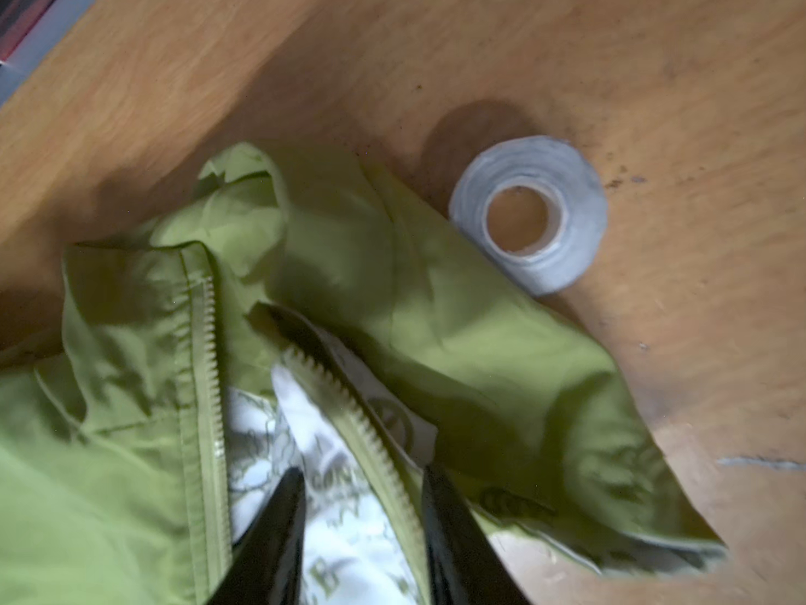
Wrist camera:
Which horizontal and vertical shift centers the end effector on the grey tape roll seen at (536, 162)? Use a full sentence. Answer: The offset is 65 millimetres to the right and 63 millimetres up.
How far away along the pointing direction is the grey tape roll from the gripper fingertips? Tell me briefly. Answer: 72 millimetres ahead.
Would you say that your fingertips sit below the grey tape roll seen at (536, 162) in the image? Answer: Yes.
